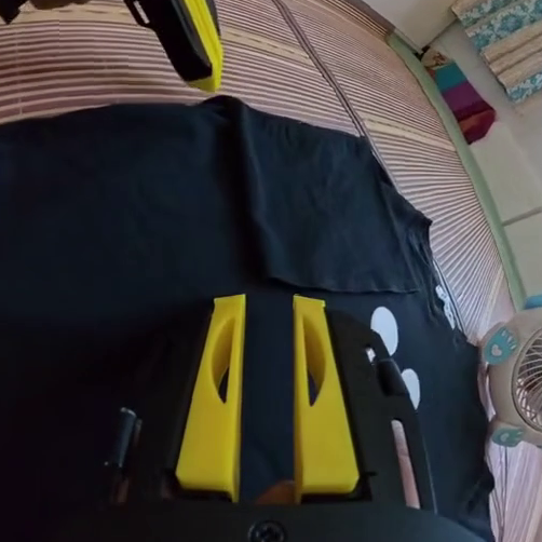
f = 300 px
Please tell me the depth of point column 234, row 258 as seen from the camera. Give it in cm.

I'd say 31.2 centimeters.

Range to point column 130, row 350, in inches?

Point column 130, row 350 sits about 8.9 inches away.

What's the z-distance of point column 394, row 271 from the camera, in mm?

471 millimeters or so.

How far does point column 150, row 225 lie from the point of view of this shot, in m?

Estimated at 0.270 meters.

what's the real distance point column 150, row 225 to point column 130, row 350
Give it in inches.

Looks like 4.6 inches.

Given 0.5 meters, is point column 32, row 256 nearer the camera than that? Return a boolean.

True

